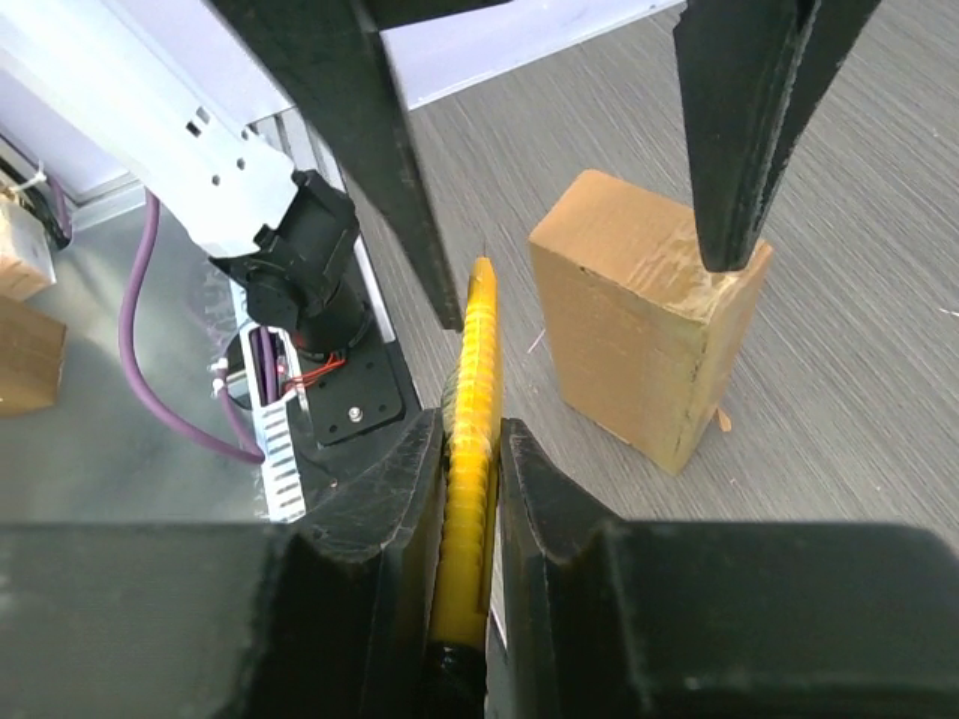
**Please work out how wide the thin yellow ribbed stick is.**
Around 10 millimetres across.

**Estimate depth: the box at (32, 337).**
That's 496 millimetres.

